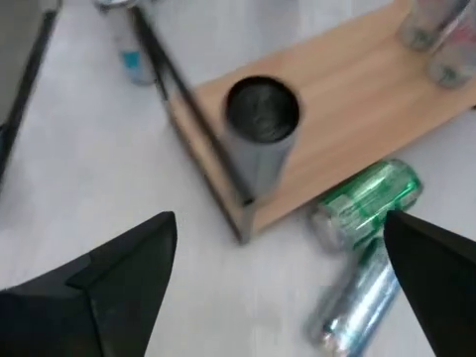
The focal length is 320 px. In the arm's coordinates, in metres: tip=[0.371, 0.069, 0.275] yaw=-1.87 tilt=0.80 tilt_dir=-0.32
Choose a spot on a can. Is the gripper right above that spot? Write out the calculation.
Can: pixel (385, 188)
Spot straight below the gripper: (256, 299)
Gap right in the picture ≈ 0.143 m
Gap up in the picture ≈ 0.111 m
Picture right, in the arm's axes = (cos(yaw), sin(yaw)) = (cos(-1.87), sin(-1.87)) = (-0.295, -0.956)
Picture up, in the arm's axes = (-sin(yaw), cos(yaw)) = (0.956, -0.295)
Move = gap right × picture right + gap up × picture up = 0.143 × (-0.295, -0.956) + 0.111 × (0.956, -0.295) = (0.064, -0.169) m
Goal = tip + move = (0.371, 0.069) + (0.064, -0.169) = (0.435, -0.100) m
Distance to move = √(0.064² + (-0.169)²) = 0.181 m
Lined up (within 0.02 m)? 0.181 ≥ 0.02, so no
